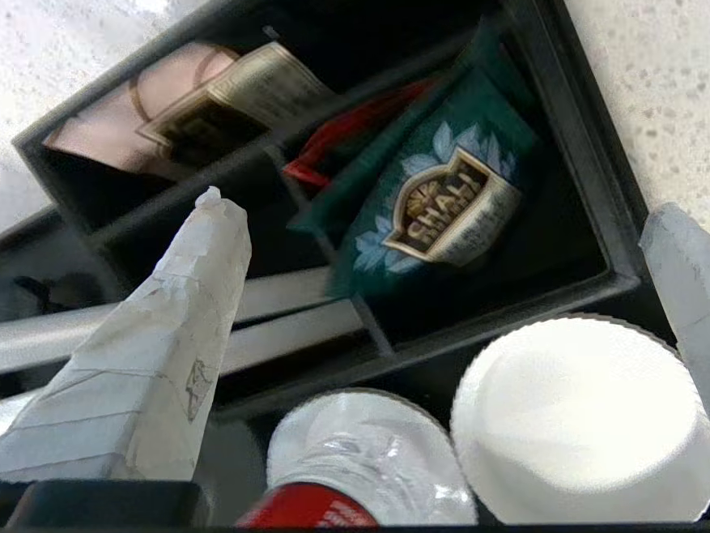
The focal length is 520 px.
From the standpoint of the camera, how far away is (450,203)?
0.162 m

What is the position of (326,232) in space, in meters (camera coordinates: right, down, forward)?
(-0.008, -0.010, 0.162)

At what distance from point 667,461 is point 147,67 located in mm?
239

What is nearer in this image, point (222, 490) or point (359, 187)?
point (359, 187)

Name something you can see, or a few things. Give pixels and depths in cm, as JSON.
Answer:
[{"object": "teal chai sachet", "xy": [443, 201], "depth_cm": 16.1}]

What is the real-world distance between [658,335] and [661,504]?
67mm

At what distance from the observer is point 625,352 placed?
0.194m

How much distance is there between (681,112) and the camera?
18.1cm

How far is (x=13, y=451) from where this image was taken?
0.070 meters

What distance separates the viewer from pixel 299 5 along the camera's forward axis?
16.6cm

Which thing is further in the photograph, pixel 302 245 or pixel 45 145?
pixel 302 245

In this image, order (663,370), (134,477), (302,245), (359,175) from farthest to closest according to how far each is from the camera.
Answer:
1. (302,245)
2. (663,370)
3. (359,175)
4. (134,477)

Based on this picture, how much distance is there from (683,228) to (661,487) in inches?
5.82

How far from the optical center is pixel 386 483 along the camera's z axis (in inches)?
8.51

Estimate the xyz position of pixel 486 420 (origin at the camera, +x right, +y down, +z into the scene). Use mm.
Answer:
(54, 63, 209)

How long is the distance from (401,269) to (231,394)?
0.293 feet

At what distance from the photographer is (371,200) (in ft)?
0.482

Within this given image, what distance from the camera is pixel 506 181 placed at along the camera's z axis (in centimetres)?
17.1
